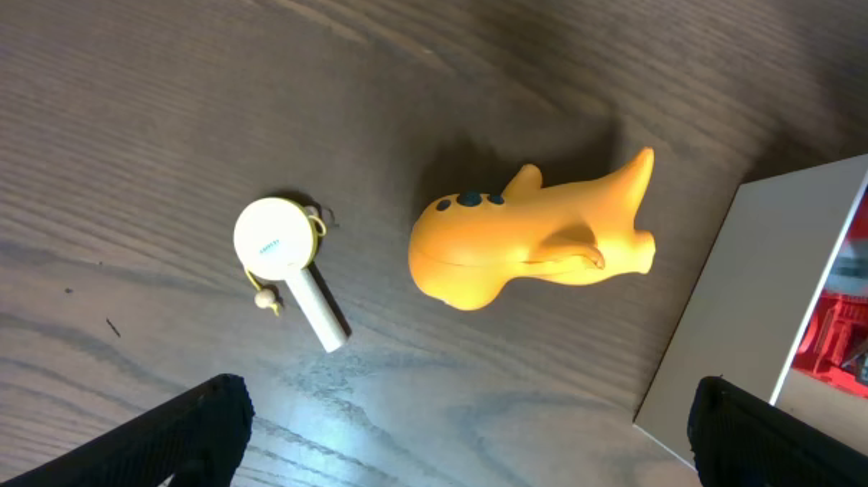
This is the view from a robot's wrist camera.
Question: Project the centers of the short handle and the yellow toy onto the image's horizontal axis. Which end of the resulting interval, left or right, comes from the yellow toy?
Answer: right

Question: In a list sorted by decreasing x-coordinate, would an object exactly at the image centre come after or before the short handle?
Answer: before

